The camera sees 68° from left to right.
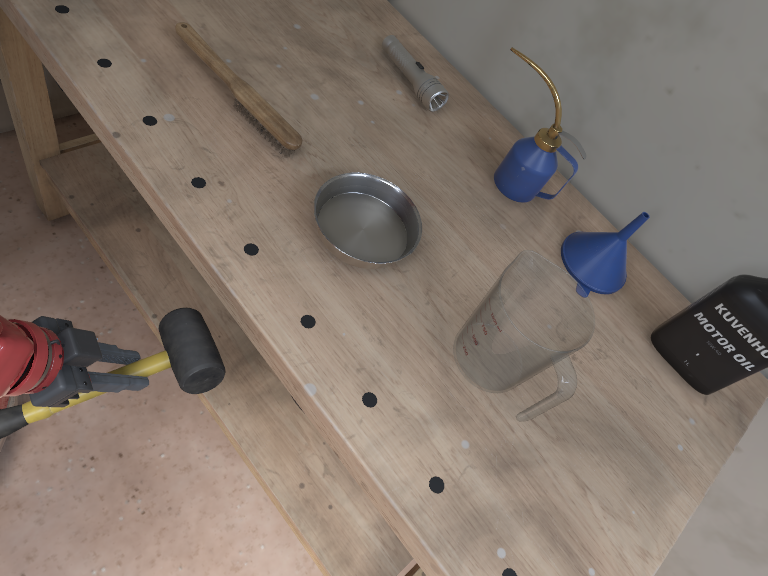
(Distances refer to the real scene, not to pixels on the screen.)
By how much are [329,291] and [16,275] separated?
1.186 meters

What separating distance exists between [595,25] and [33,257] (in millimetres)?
1469

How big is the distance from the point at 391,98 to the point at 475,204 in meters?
0.240

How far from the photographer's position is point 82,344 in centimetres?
55.5

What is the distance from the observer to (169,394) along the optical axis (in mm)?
1459

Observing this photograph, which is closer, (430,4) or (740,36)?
(740,36)

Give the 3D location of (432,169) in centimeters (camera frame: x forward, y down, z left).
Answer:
(89.7, -18.7, -7.7)

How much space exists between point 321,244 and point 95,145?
104.2cm

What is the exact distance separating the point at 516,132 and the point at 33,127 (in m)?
1.107

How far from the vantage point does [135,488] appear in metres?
1.324

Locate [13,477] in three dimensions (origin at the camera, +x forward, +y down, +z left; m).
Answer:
(1.260, 0.421, 0.823)

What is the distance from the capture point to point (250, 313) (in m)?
0.669

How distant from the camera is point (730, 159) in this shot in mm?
795

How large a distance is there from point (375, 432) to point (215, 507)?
2.929ft

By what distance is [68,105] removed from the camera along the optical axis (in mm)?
1778

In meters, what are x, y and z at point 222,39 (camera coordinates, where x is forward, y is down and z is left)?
(0.901, -0.394, 0.256)

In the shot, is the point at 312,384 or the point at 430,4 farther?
the point at 430,4

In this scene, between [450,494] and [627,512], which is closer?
[450,494]

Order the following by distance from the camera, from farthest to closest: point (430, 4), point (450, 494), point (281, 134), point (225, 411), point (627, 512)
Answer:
point (225, 411) > point (430, 4) > point (281, 134) > point (627, 512) > point (450, 494)

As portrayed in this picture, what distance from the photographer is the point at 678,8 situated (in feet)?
2.494

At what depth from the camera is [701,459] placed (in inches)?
30.19

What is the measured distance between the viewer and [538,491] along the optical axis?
2.187ft

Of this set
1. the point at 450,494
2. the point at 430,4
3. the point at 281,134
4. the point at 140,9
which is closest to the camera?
the point at 450,494
